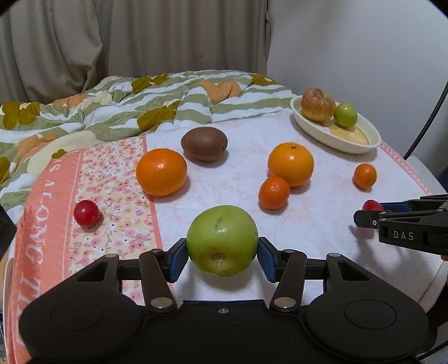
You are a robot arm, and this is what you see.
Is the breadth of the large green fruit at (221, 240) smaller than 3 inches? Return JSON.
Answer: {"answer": true}
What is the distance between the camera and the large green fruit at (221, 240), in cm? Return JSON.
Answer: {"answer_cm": 12.5}
